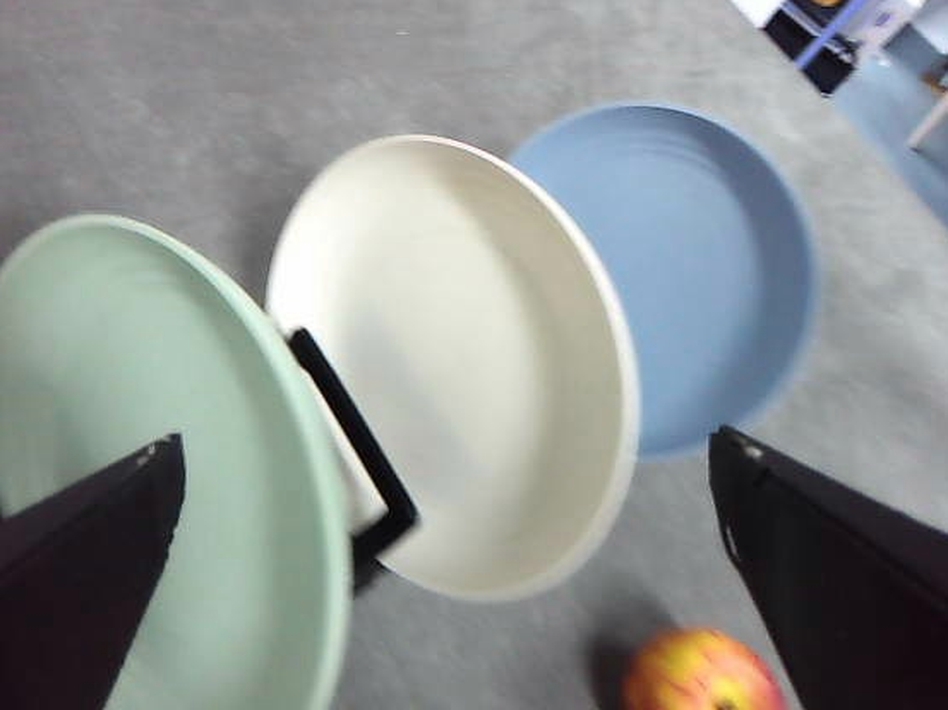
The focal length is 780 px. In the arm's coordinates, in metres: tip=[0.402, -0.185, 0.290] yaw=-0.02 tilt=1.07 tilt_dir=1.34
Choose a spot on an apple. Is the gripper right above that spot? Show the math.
Apple: at (690, 667)
Where the gripper would land: (298, 645)
Gap right in the image: about 0.198 m
Gap up in the image: about 0.031 m (as if seen from straight overhead; perspective puts the point's pixel below the landing spot)
Image right, in the arm's axes = (cos(yaw), sin(yaw)) = (cos(-0.02), sin(-0.02)) = (1.000, -0.020)
Image up, in the arm's axes = (-sin(yaw), cos(yaw)) = (0.020, 1.000)
Move = gap right * image right + gap up * image up = 0.198 * (1.000, -0.020) + 0.031 * (0.020, 1.000) = (0.199, 0.027) m
New position = tip + move = (0.402, -0.185) + (0.199, 0.027) = (0.601, -0.158) m
Distance to move = sqrt(0.199^2 + 0.027^2) = 0.201 m
Lined up (within 0.02 m)? 0.201 >= 0.02, so no
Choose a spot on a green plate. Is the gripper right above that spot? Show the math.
Green plate: at (115, 342)
Where the gripper would land: (298, 645)
Gap right in the image: about -0.075 m
Gap up in the image: about 0.104 m
Image right, in the arm's axes = (cos(yaw), sin(yaw)) = (cos(-0.02), sin(-0.02)) = (1.000, -0.020)
Image up, in the arm's axes = (-sin(yaw), cos(yaw)) = (0.020, 1.000)
Move = gap right * image right + gap up * image up = -0.075 * (1.000, -0.020) + 0.104 * (0.020, 1.000) = (-0.073, 0.105) m
New position = tip + move = (0.402, -0.185) + (-0.073, 0.105) = (0.329, -0.080) m
Distance to move = sqrt((-0.073)^2 + 0.105^2) = 0.128 m
Lined up (within 0.02 m)? 0.128 >= 0.02, so no
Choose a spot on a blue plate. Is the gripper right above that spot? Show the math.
Blue plate: at (695, 225)
Where the gripper would land: (298, 645)
Gap right in the image: about 0.197 m
Gap up in the image: about 0.243 m
Image right, in the arm's axes = (cos(yaw), sin(yaw)) = (cos(-0.02), sin(-0.02)) = (1.000, -0.020)
Image up, in the arm's axes = (-sin(yaw), cos(yaw)) = (0.020, 1.000)
Move = gap right * image right + gap up * image up = 0.197 * (1.000, -0.020) + 0.243 * (0.020, 1.000) = (0.202, 0.239) m
New position = tip + move = (0.402, -0.185) + (0.202, 0.239) = (0.604, 0.054) m
Distance to move = sqrt(0.202^2 + 0.239^2) = 0.313 m
Lined up (within 0.02 m)? 0.313 >= 0.02, so no
